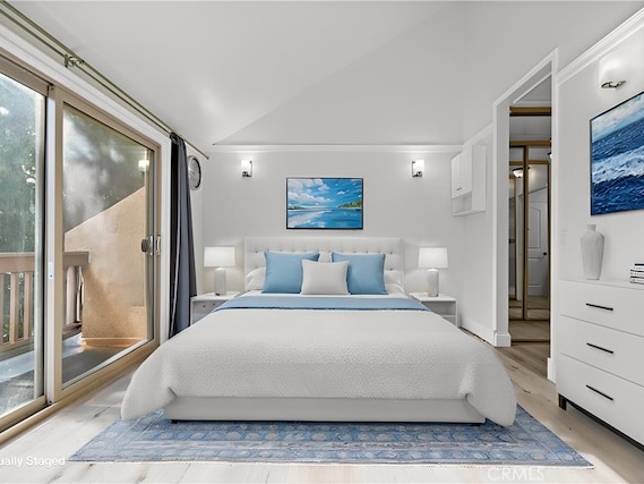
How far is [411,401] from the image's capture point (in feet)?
7.63

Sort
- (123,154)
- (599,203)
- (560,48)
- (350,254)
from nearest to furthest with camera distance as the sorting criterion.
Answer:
(599,203), (560,48), (123,154), (350,254)

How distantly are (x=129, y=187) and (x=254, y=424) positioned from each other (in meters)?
2.55

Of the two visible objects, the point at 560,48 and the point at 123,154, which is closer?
the point at 560,48

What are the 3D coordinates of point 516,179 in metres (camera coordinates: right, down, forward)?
(2.63, -0.84, 5.74)

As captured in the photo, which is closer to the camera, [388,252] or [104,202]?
[104,202]

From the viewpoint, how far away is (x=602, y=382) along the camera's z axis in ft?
7.21

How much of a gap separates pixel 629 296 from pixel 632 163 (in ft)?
2.69

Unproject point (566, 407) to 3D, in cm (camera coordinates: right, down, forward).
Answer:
(152, 103, 265)

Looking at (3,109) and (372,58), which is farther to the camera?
(372,58)

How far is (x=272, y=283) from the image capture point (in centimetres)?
424

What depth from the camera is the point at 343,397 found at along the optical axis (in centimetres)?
229

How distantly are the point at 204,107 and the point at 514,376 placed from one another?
3.67 metres

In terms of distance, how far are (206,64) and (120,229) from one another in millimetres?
1624

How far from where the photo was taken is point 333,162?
516 cm

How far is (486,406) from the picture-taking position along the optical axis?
7.33 feet

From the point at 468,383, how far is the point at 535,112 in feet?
11.5

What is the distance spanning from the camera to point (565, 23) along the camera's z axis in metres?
3.08

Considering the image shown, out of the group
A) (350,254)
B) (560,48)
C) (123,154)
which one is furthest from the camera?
(350,254)

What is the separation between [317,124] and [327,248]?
59.2 inches

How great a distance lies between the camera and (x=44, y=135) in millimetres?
2573

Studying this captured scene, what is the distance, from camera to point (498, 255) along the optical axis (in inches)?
166

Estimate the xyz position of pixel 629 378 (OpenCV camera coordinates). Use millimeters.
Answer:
(1454, 641, 2006)
